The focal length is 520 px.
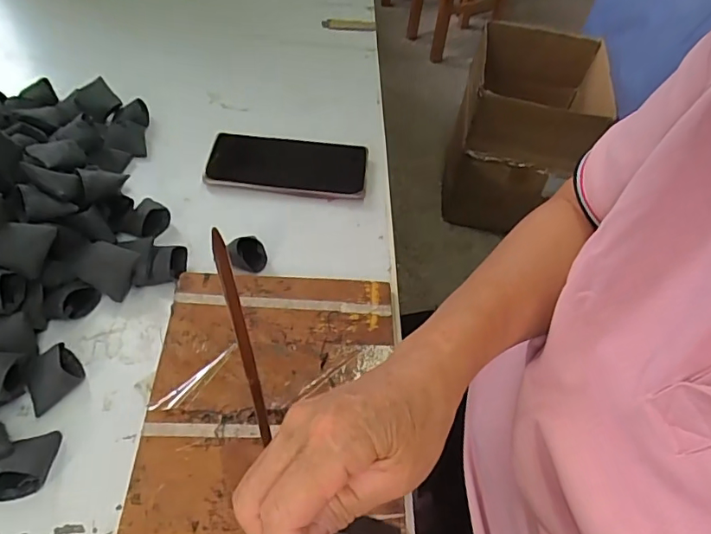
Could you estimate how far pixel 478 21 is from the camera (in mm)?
2289

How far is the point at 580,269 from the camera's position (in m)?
0.292

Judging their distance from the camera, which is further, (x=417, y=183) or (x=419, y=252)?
(x=417, y=183)

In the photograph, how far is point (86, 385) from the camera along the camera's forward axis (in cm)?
38.5

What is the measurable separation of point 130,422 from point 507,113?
1145 millimetres

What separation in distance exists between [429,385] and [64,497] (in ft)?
0.852

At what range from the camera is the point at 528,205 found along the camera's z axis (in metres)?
1.396

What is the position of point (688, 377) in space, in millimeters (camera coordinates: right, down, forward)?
(150, 50, 231)

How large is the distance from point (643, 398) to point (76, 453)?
0.351 metres

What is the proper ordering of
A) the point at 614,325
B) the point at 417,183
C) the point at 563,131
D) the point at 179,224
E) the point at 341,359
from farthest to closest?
the point at 417,183
the point at 563,131
the point at 179,224
the point at 341,359
the point at 614,325

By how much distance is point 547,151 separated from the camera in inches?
51.61

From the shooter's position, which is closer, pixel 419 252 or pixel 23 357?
pixel 23 357

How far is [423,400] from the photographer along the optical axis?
23.7cm

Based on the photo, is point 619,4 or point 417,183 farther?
point 417,183

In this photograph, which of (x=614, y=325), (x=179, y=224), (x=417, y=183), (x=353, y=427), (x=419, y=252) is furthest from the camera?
(x=417, y=183)

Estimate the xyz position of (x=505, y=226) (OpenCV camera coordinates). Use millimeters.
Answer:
(423, -114, 1451)

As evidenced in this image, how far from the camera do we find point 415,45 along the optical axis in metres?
2.104

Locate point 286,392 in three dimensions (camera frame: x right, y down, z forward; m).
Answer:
(-0.050, 0.092, 0.382)

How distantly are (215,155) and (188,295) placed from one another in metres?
0.182

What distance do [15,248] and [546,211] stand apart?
15.34 inches

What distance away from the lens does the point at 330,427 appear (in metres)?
0.210

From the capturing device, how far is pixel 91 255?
1.346 ft

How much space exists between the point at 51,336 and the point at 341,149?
0.324m
